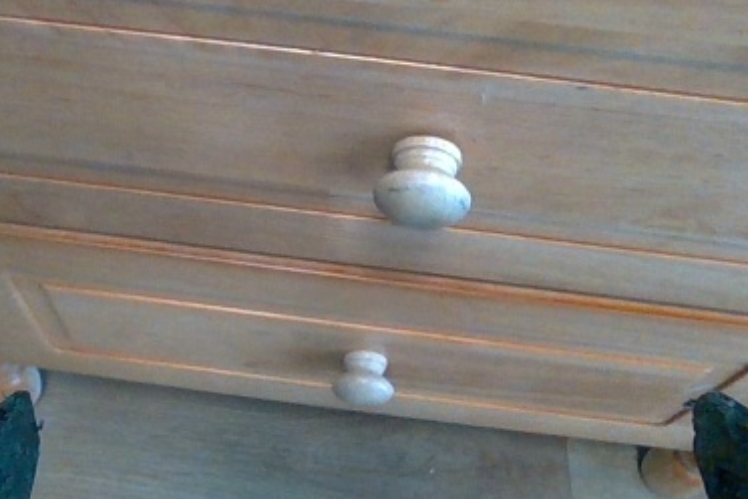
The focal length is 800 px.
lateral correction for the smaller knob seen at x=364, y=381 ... right
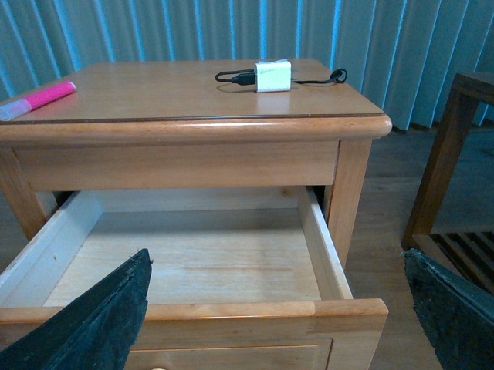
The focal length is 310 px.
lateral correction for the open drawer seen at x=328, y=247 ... right
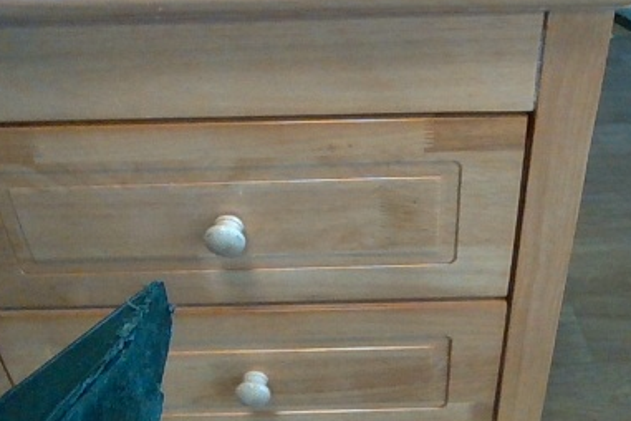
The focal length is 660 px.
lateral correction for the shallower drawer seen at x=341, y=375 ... left
